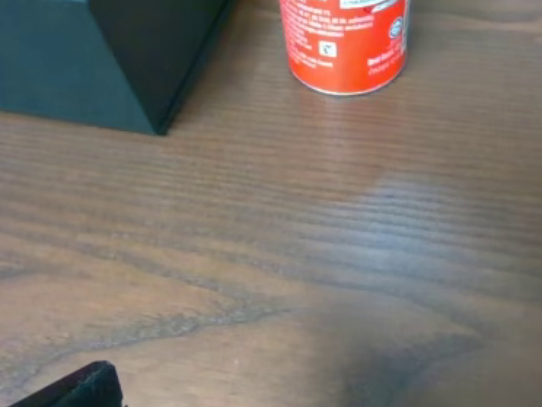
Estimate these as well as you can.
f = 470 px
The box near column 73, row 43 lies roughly 18.3 cm from the fingertips.
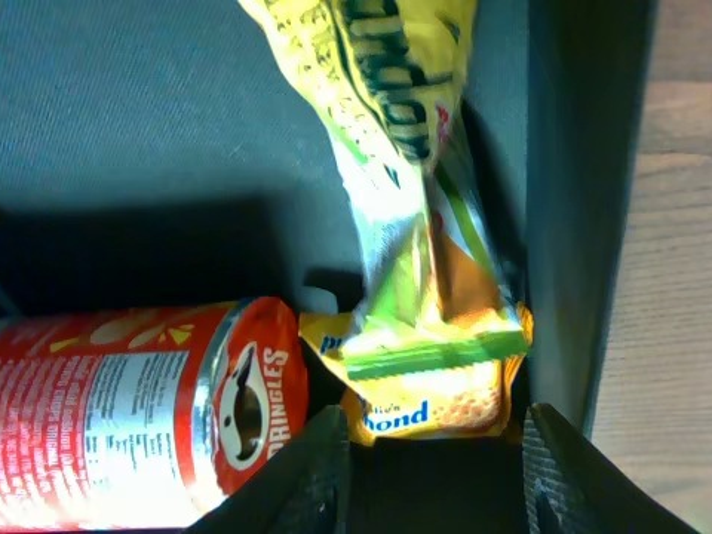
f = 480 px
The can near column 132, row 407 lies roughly 8.0 cm from the fingertips.
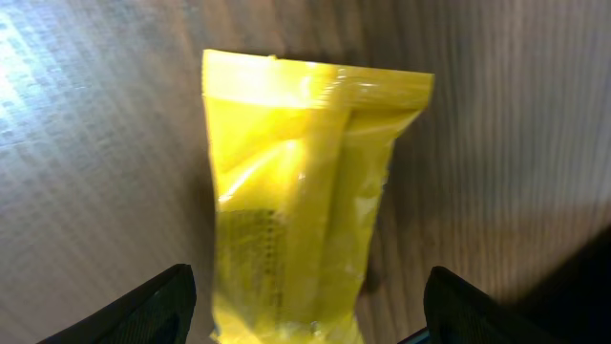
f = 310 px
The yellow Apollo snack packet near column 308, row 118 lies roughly 4.9 cm from the fingertips.
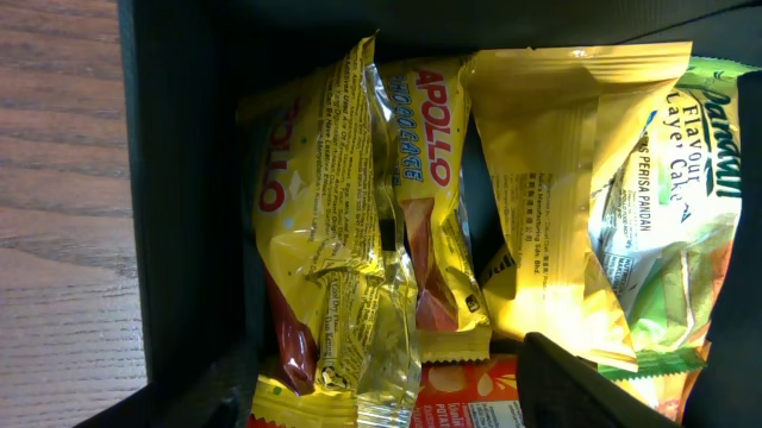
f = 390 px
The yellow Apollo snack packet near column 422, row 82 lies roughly 7.6 cm from the fingertips.
